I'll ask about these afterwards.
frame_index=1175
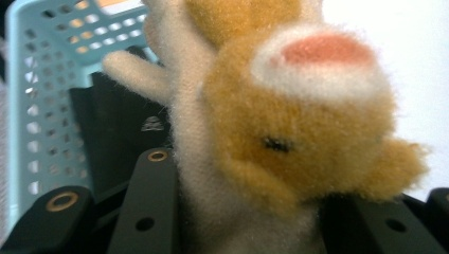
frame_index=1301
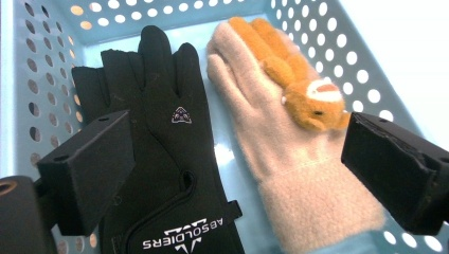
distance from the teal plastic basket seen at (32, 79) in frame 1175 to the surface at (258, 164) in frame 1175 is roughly 0.209 m
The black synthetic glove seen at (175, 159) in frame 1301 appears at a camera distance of 0.149 m.
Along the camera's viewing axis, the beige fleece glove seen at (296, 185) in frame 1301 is 0.150 m out.
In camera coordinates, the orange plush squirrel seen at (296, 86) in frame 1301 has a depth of 0.157 m.
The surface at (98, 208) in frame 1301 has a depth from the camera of 0.070 m.
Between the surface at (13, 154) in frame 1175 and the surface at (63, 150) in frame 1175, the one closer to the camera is the surface at (13, 154) in frame 1175.
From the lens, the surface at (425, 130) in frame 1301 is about 0.125 m away.
